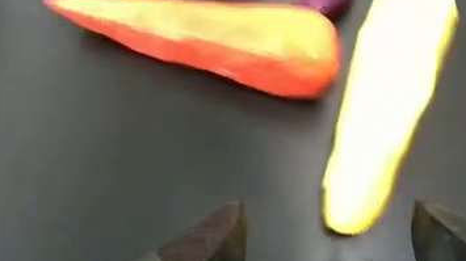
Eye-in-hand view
If a sheet were pulled sideways across the picture so it covered the yellow squash before the red pepper at <264, 45>, which side would it come from, right or left? Answer: right
If the yellow squash were pushed sideways toward the image's nearest edge, would it go right or left? Answer: right
